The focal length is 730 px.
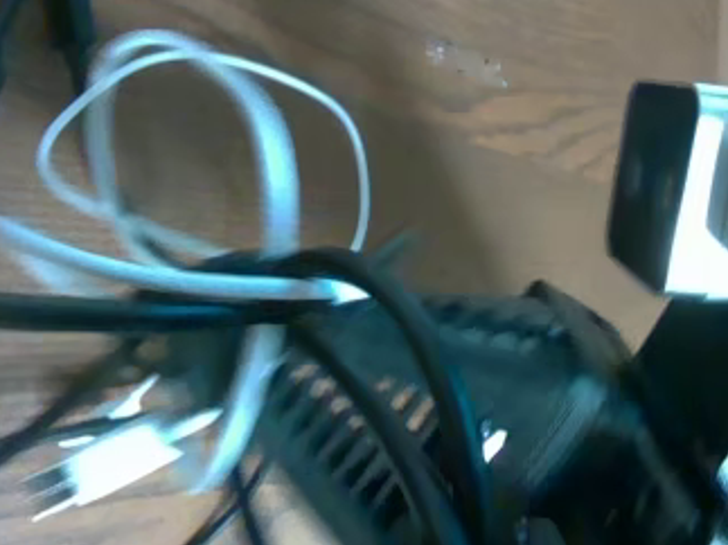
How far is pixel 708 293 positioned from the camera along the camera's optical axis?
13.1 centimetres

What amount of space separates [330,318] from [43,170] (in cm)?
16.0

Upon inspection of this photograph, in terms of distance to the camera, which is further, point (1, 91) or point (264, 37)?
point (264, 37)

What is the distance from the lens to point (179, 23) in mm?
297

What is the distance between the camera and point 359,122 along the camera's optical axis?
0.370 m

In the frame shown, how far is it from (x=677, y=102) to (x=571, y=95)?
1.405 feet

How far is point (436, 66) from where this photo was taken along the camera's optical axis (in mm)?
415

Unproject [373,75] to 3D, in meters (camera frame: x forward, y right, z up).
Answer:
(0.377, 0.006, 0.099)

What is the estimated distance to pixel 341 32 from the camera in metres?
0.361

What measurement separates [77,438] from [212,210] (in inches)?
3.89

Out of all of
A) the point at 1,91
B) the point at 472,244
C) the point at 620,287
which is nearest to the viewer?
the point at 1,91

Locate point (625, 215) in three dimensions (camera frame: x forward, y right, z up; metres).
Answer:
(0.143, 0.053, 0.012)

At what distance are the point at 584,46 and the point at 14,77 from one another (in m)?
0.424

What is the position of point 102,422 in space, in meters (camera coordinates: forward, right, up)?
(0.275, -0.091, -0.053)

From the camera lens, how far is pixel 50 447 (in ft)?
0.859

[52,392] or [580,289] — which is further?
[580,289]

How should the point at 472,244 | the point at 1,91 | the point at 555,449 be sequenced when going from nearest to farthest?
the point at 555,449, the point at 1,91, the point at 472,244

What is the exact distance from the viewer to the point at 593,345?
141mm

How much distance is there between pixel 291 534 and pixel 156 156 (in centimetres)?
17.6

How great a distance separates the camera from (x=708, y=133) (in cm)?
12.5

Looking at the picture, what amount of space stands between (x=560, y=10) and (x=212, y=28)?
0.306m

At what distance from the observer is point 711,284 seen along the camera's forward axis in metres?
0.130
